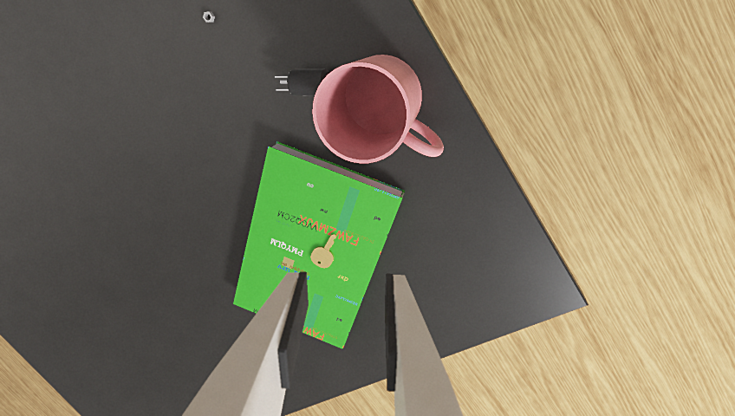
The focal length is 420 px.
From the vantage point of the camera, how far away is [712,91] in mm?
1109

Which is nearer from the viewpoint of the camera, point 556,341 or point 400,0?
point 400,0

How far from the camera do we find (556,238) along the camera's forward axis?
53.16 inches

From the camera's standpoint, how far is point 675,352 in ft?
4.645

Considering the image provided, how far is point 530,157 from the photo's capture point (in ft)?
4.167

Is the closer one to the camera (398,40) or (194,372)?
(398,40)

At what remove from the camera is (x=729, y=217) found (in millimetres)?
1220

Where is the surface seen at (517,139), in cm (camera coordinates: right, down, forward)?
(44.6, -20.2, 125.8)

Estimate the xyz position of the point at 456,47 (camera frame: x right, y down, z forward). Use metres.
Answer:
(0.250, -0.453, 1.196)

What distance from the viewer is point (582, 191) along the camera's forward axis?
1.277 metres

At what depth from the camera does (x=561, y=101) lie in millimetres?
1194

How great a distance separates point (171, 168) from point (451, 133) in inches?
13.46

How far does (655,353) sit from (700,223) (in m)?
0.484

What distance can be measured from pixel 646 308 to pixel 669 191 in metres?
0.405

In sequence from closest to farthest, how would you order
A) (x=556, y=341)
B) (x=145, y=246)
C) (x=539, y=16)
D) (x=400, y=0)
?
1. (x=400, y=0)
2. (x=145, y=246)
3. (x=539, y=16)
4. (x=556, y=341)

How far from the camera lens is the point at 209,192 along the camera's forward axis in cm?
52.8

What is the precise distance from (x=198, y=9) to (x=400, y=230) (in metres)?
0.321
